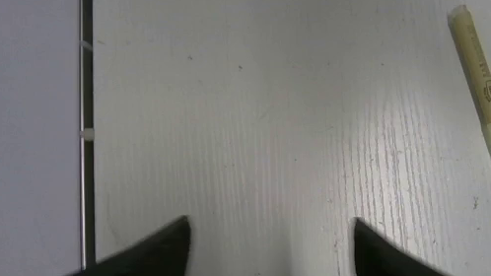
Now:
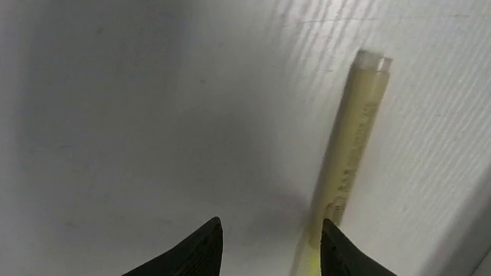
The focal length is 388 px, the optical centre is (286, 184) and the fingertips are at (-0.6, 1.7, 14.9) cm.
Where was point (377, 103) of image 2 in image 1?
[472, 25]
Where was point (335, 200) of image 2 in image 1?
[486, 84]
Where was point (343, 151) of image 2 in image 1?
[472, 56]
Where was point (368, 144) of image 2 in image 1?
[482, 46]
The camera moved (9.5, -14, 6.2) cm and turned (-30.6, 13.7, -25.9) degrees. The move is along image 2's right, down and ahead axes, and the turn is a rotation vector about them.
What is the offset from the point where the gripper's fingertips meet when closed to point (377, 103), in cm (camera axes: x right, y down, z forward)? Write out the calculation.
Match in image 1: (472, 25)
Lens distortion: small
With the camera's turn undone = (472, 25) rotated by (30.6, -13.7, 25.9) degrees = (528, -141)
Disparity in y = -141 - 103 = -244 px
Pixels from centre = -141 - 184 = -325 px
Depth = (focal length * move down - pixels from centre * move ahead) / disparity = (388 * (-14) - (-325) * 6.2) / (-244) = (-5432 - (-2015)) / (-244) = -3417 / (-244) = 14.0 cm
Right of the camera = (x - centre x) * depth / focal length = (377 - 286) * 14.0 / 388 = 3.3 cm
Down from the camera = (y - centre y) * depth / focal length = (103 - 184) * 14.0 / 388 = -2.9 cm
From the fingertips = (right, down, depth) - fingertips = (3.3, -2.9, 14.0) - (-0.6, 1.7, 14.9) = (3.9, -4.6, -0.9) cm
Would the fingertips close on that exact spot? no
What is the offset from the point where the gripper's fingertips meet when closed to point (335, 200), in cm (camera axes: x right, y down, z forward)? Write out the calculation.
Match in image 1: (486, 84)
Lens distortion: small
With the camera's turn undone = (486, 84) rotated by (30.6, -13.7, 25.9) degrees = (490, -56)
Disparity in y = -56 - 200 = -256 px
Pixels from centre = -56 - 184 = -240 px
Depth = (focal length * move down - pixels from centre * move ahead) / disparity = (388 * (-14) - (-240) * 6.2) / (-256) = (-5432 - (-1488)) / (-256) = -3944 / (-256) = 15.4 cm
Right of the camera = (x - centre x) * depth / focal length = (335 - 286) * 15.4 / 388 = 1.9 cm
Down from the camera = (y - centre y) * depth / focal length = (200 - 184) * 15.4 / 388 = 0.6 cm
From the fingertips = (right, down, depth) - fingertips = (1.9, 0.6, 15.4) - (-0.6, 1.7, 14.9) = (2.5, -1.1, 0.5) cm
Would the fingertips close on that exact spot? maybe
